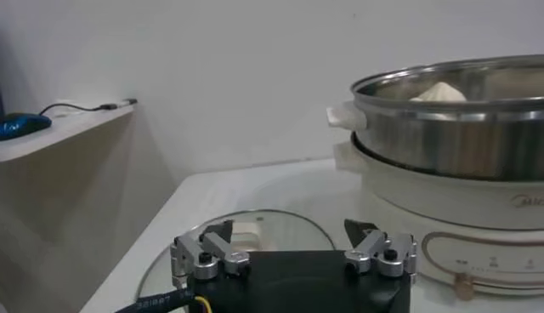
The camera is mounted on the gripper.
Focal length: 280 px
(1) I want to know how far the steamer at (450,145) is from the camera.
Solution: About 26 cm.
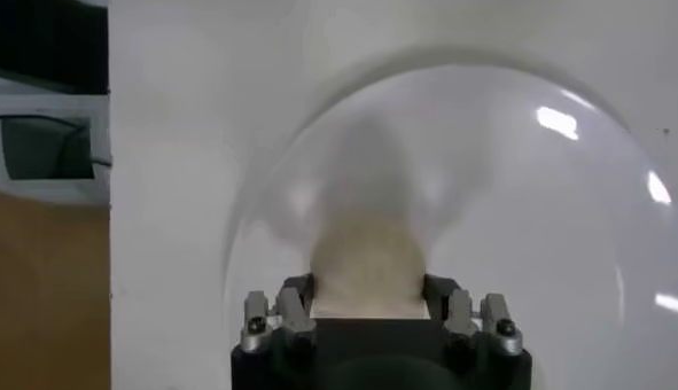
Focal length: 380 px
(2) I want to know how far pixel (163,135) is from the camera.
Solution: About 26 cm.
